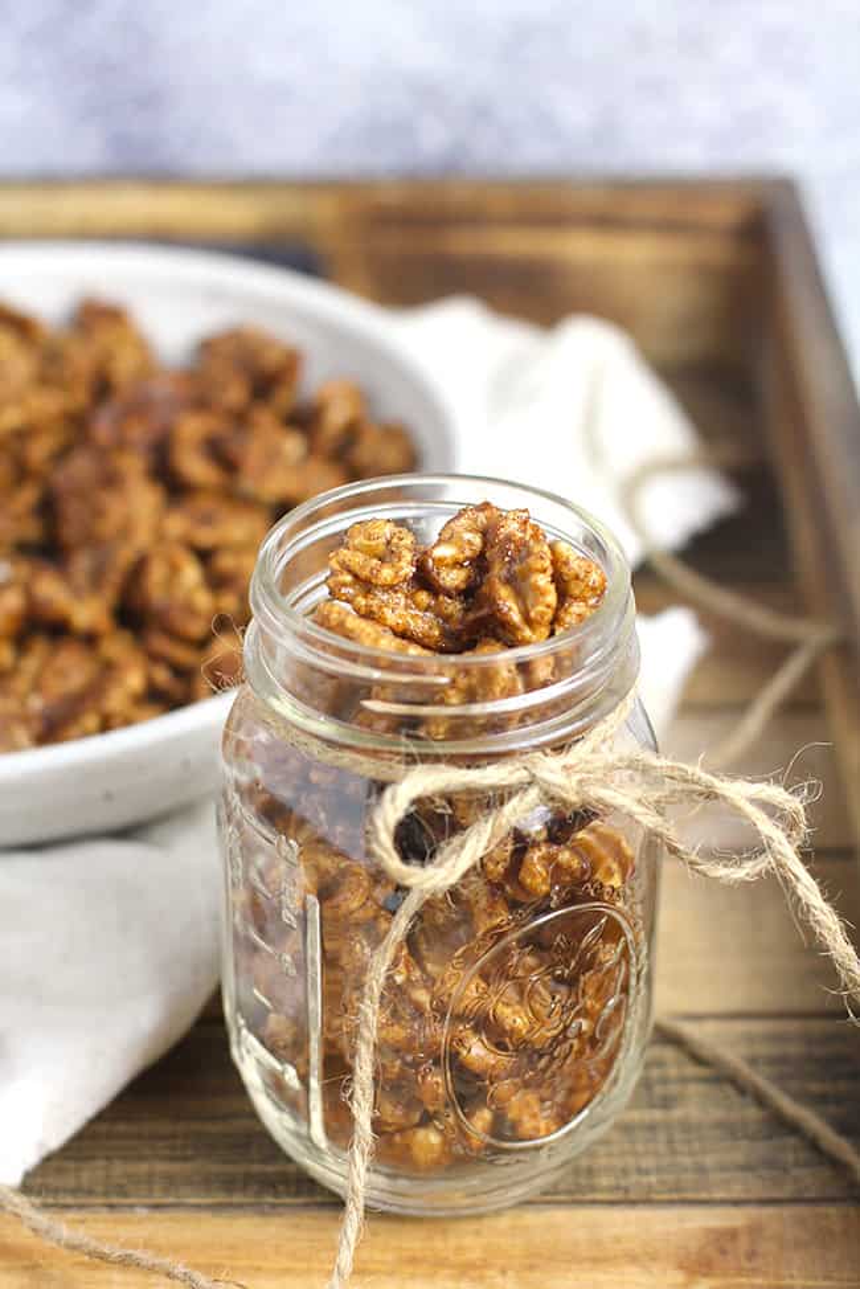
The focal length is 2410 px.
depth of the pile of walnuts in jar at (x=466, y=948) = 43.6 cm.
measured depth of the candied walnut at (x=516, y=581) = 43.0 cm.
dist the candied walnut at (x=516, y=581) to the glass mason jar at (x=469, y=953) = 6.8 cm.
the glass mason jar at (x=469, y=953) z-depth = 43.7 cm.
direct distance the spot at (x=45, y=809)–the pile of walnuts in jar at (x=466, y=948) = 13.3 cm.
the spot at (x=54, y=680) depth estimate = 58.2 cm.
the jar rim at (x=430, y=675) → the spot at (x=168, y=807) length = 15.3 cm.
